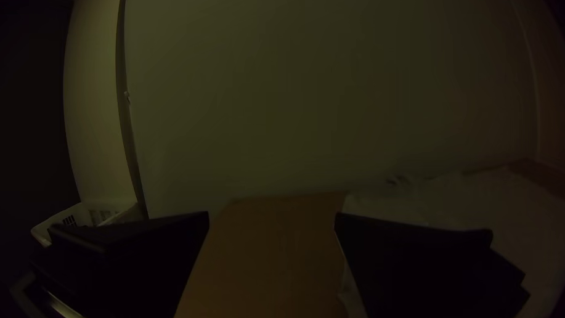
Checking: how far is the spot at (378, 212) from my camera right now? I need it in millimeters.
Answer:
About 370 mm from the camera.
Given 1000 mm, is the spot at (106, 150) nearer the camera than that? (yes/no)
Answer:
yes
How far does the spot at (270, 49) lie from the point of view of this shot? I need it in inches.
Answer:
Estimated at 19.8 in.
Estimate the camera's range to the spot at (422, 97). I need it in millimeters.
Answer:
About 504 mm from the camera.
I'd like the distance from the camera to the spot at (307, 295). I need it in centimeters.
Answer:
Roughly 21.0 cm from the viewpoint.
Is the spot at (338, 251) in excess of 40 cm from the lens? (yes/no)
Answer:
no
